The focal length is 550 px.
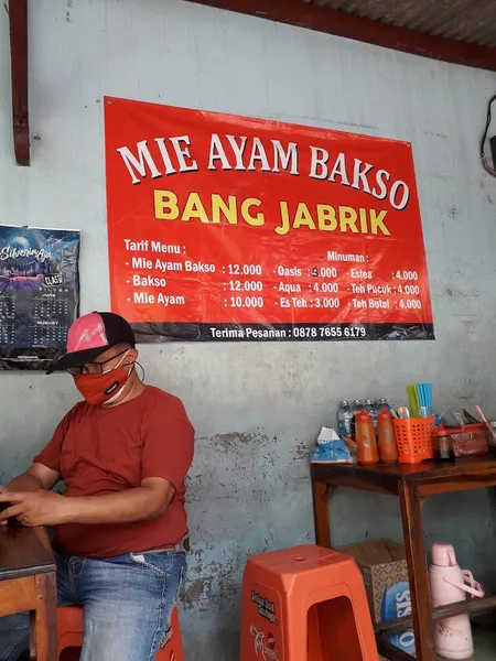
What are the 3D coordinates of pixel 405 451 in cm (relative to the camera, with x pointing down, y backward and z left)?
(52, -239, -68)

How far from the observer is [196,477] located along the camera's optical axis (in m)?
2.39

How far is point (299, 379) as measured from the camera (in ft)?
8.68

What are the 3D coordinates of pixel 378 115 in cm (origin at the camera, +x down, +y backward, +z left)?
(-119, -307, -72)

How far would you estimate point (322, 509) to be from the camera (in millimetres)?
2557

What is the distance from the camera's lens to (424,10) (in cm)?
304

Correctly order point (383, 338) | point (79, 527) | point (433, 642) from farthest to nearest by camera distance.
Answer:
point (383, 338), point (433, 642), point (79, 527)

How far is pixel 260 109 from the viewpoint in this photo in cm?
279

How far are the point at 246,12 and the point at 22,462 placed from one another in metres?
2.40

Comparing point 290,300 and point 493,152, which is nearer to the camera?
point 290,300

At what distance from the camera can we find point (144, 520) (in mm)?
1604

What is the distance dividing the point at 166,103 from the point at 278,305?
3.55ft

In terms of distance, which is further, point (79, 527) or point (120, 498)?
point (79, 527)

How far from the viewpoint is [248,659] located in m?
1.92

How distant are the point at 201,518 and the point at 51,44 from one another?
85.3 inches

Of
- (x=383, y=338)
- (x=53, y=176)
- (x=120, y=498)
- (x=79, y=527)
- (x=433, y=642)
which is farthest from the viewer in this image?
(x=383, y=338)

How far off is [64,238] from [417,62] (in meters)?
2.31

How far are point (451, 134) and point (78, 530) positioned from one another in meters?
2.90

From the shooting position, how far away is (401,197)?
119 inches

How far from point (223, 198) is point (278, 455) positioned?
1.23 m

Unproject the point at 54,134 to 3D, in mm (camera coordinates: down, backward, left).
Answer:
(-841, -2383, 832)

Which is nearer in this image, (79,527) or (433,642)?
(79,527)

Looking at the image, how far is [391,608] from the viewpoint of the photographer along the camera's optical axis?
234 cm
